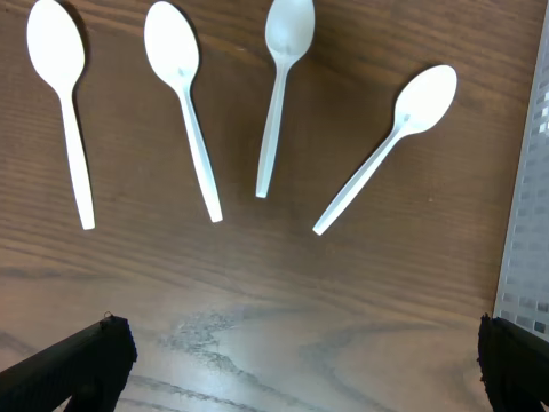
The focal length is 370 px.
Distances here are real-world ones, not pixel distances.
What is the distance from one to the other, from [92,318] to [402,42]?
325 mm

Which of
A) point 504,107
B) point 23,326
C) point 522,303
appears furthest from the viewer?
point 504,107

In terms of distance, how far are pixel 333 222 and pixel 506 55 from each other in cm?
21.0

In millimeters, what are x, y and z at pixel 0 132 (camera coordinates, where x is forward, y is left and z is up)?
(289, 202, 55)

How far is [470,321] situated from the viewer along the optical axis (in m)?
0.286

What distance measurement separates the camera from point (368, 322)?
284mm

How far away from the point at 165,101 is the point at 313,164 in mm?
125

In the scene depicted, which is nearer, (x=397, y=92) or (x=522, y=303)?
(x=522, y=303)

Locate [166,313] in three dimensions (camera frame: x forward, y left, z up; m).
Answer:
(0.282, 0.080, -0.080)

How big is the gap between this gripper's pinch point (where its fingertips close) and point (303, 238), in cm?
19.4

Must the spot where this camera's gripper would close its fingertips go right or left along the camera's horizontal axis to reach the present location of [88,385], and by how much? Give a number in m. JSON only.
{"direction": "left", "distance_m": 0.046}

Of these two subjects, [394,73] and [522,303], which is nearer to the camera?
[522,303]

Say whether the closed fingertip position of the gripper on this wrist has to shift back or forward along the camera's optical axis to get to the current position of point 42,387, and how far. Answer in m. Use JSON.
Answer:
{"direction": "back", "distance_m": 0.027}

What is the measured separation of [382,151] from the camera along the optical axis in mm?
291

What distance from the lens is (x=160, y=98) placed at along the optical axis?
294 millimetres

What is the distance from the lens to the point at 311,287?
28.5 centimetres

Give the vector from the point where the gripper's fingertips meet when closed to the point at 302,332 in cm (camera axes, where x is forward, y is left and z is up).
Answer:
(18.8, -1.6, -6.3)

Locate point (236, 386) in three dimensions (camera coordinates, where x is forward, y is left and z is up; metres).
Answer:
(0.279, 0.028, -0.135)

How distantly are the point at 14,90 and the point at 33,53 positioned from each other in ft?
0.105

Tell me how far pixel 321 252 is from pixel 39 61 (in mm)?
255

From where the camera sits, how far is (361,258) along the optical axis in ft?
0.944

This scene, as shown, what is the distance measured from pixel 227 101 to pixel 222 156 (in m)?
0.044

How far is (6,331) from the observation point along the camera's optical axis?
0.912 feet

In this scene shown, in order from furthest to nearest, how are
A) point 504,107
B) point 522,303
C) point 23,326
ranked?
point 504,107, point 23,326, point 522,303

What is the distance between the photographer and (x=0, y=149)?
288 mm

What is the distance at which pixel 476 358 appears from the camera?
283 mm

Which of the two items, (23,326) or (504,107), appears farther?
(504,107)
